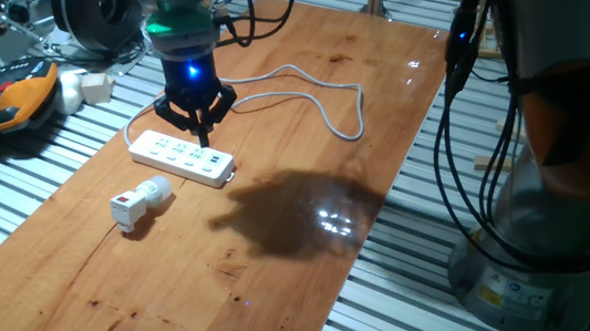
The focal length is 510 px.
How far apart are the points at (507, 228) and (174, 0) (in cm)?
51.9
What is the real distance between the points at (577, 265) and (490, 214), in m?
0.123
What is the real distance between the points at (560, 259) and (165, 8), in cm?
59.3
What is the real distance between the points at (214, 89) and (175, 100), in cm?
6.0
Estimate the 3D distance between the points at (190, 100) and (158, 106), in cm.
5.0
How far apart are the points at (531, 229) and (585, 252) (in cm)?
7.1
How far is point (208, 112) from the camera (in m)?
0.782
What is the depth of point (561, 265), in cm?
65.9
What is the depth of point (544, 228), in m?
0.653
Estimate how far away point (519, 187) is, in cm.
67.8
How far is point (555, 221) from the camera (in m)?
0.651
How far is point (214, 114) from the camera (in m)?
0.806
